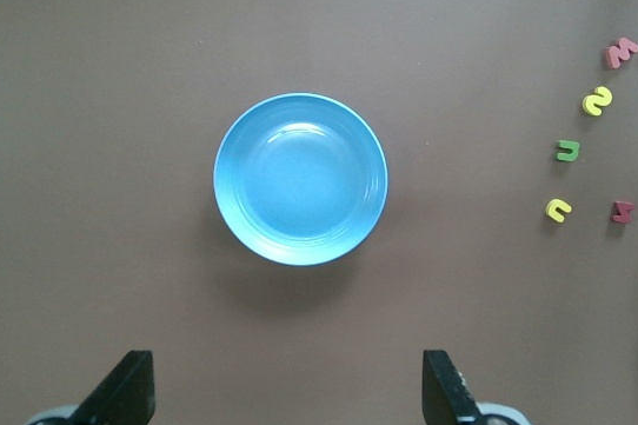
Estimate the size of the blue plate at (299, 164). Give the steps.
Actual size: about 19.7 cm
Edges: (239, 118), (361, 240)
Size in pixels = sqrt((361 - 239)^2 + (240 - 118)^2) = 173 px
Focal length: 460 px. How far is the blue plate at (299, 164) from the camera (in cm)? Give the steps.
Depth = focal length * actual size / size in pixels = 460 * 19.7 / 173 = 52.4 cm
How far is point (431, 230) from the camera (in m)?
0.552
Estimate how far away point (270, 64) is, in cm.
52.3
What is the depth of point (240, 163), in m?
0.530
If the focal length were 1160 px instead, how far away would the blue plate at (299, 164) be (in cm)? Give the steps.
Depth = focal length * actual size / size in pixels = 1160 * 19.7 / 173 = 132.1 cm
